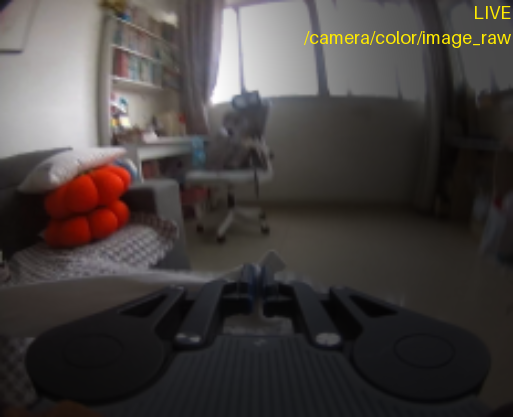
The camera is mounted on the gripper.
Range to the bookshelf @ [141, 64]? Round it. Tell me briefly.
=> About 1.5 metres.
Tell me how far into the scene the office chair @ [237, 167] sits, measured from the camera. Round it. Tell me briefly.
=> The camera is 1.6 metres from the office chair @ [237, 167].
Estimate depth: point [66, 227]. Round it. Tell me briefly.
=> Approximately 0.6 metres.
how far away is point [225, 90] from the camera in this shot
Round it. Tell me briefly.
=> Looks like 2.1 metres.
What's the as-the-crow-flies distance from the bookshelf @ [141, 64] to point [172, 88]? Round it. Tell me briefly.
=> Around 0.5 metres, point to point.
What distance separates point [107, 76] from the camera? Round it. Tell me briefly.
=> Approximately 1.2 metres.
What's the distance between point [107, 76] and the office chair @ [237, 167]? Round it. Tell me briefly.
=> Approximately 1.2 metres.
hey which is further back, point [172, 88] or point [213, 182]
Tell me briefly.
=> Point [172, 88] sits farther back.
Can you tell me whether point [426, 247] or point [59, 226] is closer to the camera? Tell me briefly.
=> That's point [59, 226].
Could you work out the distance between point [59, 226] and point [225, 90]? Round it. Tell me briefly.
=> About 2.0 metres apart.
